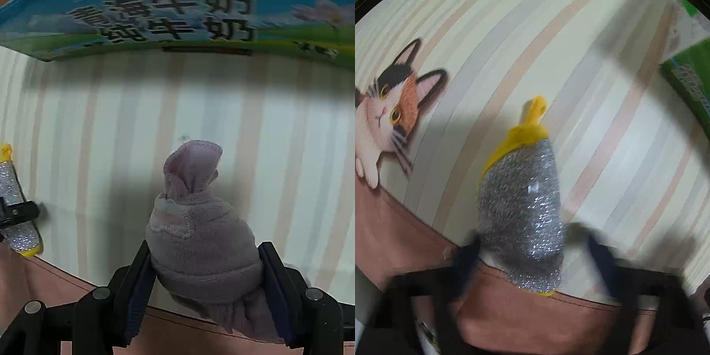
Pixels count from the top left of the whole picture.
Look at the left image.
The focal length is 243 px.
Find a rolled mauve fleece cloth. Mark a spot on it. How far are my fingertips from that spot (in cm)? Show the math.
Where the fingertips would meet: at (210, 250), depth ≈ 12.9 cm
Rolled mauve fleece cloth: at (200, 232), depth ≈ 9.3 cm
Ahead = object depth − fingertip depth = 9.3 − 12.9 = -3.6 cm
Right of the fingertips ≈ -0.4 cm
Down from the fingertips ≈ -1.7 cm
Distance = √(ahead² + right² + down²) = √((-3.6)² + (-0.4)² + (-1.7)²) = 4.0 cm
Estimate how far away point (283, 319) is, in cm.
7.1
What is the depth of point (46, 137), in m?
0.206
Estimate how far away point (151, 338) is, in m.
0.199
